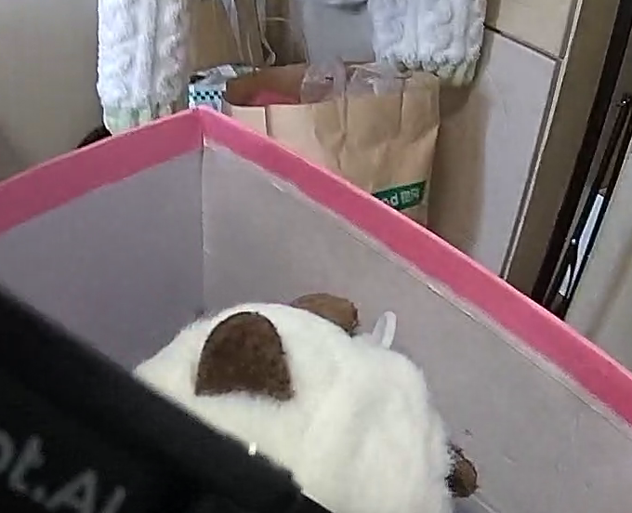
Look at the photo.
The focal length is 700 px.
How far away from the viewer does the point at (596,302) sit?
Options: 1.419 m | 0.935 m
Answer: 0.935 m
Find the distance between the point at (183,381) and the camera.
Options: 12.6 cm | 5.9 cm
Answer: 12.6 cm
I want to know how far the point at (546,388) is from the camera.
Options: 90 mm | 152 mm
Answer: 152 mm
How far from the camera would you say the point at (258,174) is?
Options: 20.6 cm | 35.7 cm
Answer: 20.6 cm
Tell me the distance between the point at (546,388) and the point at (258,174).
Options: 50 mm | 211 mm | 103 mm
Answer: 103 mm
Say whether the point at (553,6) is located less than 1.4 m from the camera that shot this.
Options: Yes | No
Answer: Yes
